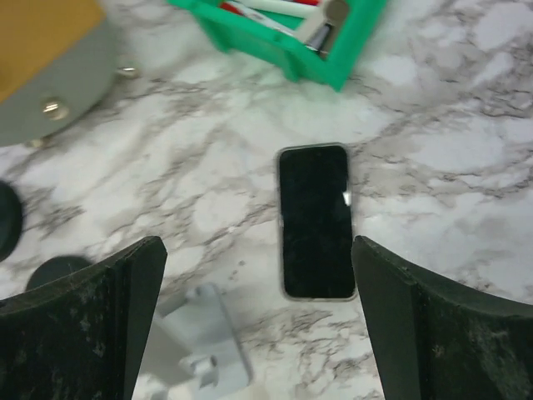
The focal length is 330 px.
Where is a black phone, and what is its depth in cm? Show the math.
Position in the image: (313, 172)
Edges: (312, 146), (319, 298)
Size in pixels = √((319 - 312)² + (298 - 146)²) = 152 px
True size ≈ 14.7 cm
Depth = focal length · true size / size in pixels = 330 · 14.7 / 152 = 31.9 cm
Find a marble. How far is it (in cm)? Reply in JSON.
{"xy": [169, 160], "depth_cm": 37.0}
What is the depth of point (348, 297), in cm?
30.4
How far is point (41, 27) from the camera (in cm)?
26.9
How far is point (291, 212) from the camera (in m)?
0.323
